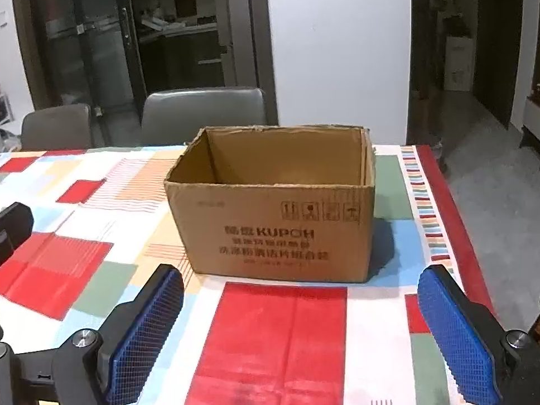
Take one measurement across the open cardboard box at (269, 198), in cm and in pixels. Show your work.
Physical size ≈ 20.9 cm
Edges: (269, 126), (269, 279)
Size in the image = 279 − 126 = 153 px
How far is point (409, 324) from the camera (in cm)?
35.7
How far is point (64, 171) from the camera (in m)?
0.750
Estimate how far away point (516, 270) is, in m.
1.268
